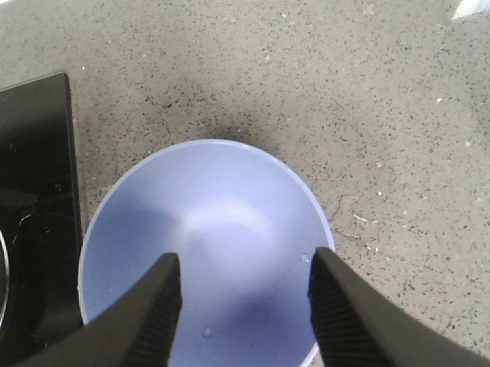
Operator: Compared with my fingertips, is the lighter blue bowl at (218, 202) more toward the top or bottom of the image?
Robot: The lighter blue bowl at (218, 202) is nearer the top of the image than the fingertips.
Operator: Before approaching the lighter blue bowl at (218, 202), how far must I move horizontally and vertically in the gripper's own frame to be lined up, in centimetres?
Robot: The sideways and vertical offset from the gripper's axis to the lighter blue bowl at (218, 202) is 2.1cm to the left and 5.0cm down.
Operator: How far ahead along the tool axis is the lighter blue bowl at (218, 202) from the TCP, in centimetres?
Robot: About 16.5cm.
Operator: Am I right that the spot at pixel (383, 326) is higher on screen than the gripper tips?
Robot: No.
